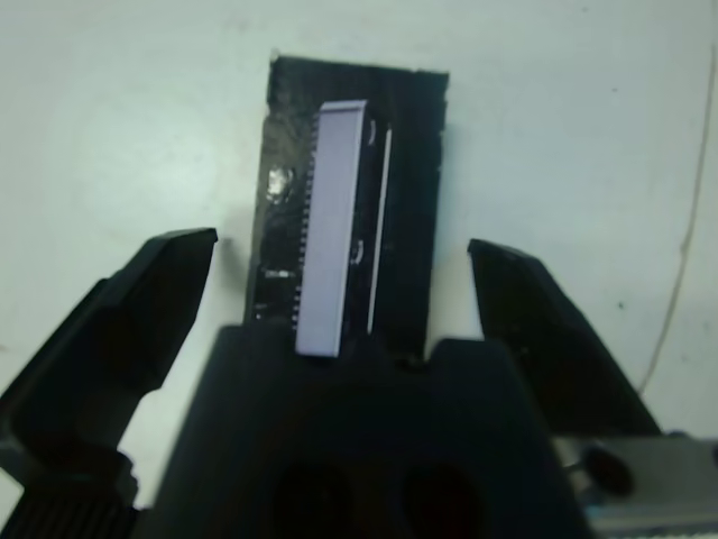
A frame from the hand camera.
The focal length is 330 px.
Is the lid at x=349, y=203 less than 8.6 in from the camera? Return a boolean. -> true
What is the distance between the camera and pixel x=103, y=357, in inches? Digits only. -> 2.6
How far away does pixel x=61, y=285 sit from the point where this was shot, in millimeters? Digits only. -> 124
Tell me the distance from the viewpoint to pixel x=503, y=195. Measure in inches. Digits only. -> 5.0
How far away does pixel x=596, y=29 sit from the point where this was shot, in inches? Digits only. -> 5.0
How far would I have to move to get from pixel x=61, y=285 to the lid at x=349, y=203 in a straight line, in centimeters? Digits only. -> 11.3
